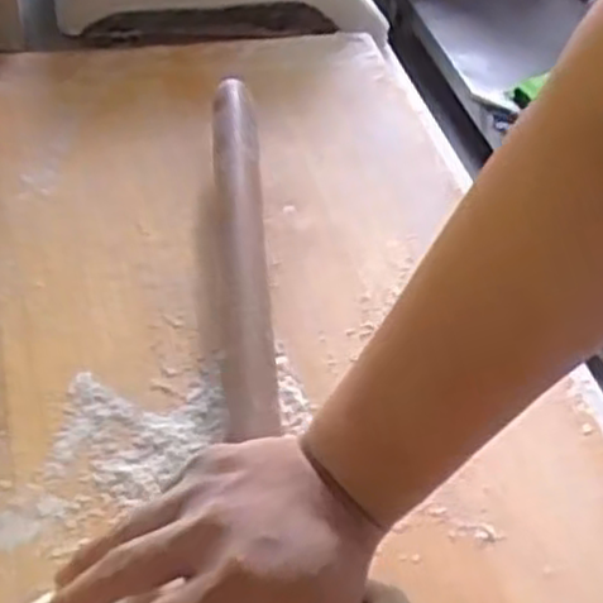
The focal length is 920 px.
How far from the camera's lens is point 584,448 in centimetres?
55.7

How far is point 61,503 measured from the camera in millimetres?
492

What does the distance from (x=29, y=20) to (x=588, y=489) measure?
1.851ft

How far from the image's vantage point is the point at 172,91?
0.759 metres

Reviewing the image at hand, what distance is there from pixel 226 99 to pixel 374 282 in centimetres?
17.4

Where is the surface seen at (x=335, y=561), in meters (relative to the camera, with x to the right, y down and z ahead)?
(0.014, 0.111, 0.398)

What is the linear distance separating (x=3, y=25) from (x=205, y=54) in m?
0.171

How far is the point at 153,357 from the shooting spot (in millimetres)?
569

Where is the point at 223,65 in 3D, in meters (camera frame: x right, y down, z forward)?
(-0.067, -0.200, 0.775)

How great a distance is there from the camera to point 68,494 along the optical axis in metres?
0.495

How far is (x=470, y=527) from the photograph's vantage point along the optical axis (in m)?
0.511

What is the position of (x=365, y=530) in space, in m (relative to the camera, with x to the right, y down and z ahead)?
(0.028, 0.103, 0.419)

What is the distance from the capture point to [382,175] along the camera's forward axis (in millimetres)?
707

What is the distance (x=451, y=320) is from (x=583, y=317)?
5.1 cm

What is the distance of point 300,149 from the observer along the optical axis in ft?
2.339

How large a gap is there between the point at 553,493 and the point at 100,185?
0.367m

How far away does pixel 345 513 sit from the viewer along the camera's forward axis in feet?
1.365
